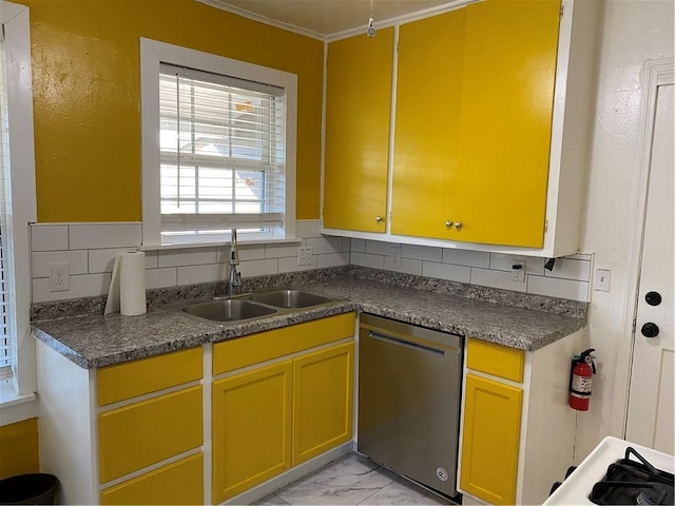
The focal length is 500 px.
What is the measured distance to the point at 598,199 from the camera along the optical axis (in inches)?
94.2

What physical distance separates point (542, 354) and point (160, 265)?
184 cm

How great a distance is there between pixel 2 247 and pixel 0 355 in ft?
1.49

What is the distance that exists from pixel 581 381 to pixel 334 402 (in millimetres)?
1210

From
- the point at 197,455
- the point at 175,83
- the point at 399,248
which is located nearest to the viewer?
the point at 197,455

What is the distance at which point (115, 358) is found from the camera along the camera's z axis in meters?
1.77

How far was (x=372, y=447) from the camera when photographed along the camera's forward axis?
2.71m

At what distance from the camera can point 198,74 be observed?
8.48 feet

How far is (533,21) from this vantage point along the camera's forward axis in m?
2.22

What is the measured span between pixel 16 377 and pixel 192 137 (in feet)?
4.50

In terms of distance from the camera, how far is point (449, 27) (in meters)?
2.57

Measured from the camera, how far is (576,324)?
2383 mm

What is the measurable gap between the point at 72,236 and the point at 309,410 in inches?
54.4

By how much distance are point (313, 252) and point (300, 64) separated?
1.16 m

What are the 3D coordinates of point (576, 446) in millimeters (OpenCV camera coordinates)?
(1193, 966, 2514)

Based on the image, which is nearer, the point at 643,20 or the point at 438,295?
the point at 643,20

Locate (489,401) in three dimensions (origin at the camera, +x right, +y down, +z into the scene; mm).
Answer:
(669, 651, 2211)

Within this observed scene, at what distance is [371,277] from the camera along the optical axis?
335 centimetres

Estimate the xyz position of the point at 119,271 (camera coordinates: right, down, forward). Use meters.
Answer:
(-0.99, 0.08, 2.29)

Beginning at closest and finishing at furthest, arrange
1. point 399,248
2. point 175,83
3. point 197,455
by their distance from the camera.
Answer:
1. point 197,455
2. point 175,83
3. point 399,248

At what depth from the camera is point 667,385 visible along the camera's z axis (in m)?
2.25

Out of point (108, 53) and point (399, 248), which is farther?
point (399, 248)

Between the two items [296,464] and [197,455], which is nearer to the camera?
[197,455]
